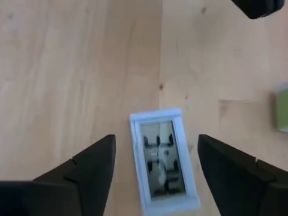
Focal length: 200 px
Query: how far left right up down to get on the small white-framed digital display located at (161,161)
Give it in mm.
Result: right by 4 mm, then down by 13 mm
